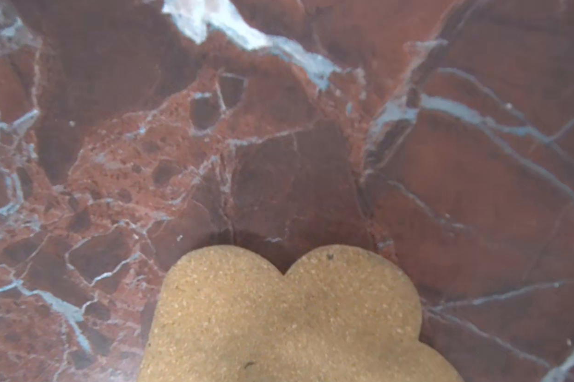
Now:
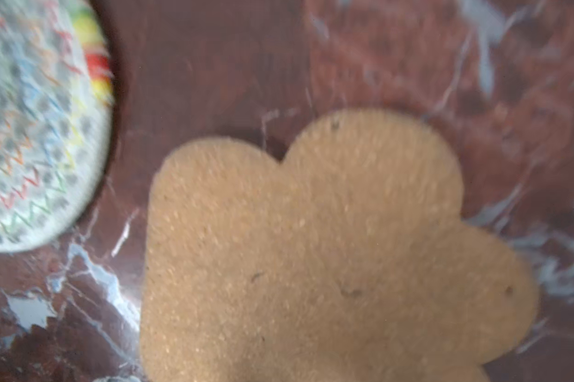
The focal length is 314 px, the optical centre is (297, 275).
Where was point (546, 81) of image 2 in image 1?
[117, 336]
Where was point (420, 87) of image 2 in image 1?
[45, 356]
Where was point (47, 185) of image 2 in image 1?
out of view
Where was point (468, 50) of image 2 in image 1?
[64, 329]
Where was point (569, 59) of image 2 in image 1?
[124, 322]
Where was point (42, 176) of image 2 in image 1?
out of view
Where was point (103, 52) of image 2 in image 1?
out of view
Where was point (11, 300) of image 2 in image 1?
out of view
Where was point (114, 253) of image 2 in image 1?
out of view
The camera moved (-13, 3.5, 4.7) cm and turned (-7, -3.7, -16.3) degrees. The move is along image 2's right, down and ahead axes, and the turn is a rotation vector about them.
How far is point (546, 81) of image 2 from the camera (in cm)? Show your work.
In image 1: (117, 336)
Lens distortion: small, but non-square pixels can throw off triangulation
Depth ≈ 8.2 cm
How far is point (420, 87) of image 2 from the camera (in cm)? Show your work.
In image 1: (45, 356)
Lens distortion: small, but non-square pixels can throw off triangulation
Depth ≈ 8.7 cm
